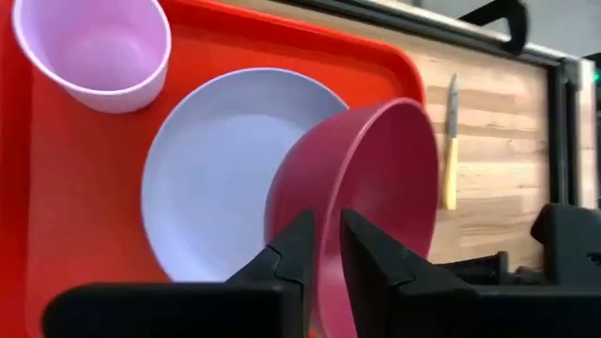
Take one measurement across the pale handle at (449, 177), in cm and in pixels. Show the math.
Actual span: about 11.0 cm
Endpoints: (448, 209), (451, 138)
Apparent span = sqrt((451 - 448)^2 + (209 - 138)^2) = 71 px
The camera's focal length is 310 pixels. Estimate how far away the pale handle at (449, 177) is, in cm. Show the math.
Depth = focal length * actual span / apparent span = 310 * 11.0 / 71 = 48.0 cm
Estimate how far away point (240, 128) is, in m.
0.32
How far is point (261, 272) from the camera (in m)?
0.06
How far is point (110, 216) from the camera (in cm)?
27.6
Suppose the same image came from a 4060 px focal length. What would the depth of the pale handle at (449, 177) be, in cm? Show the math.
Depth = focal length * actual span / apparent span = 4060 * 11.0 / 71 = 629.0 cm
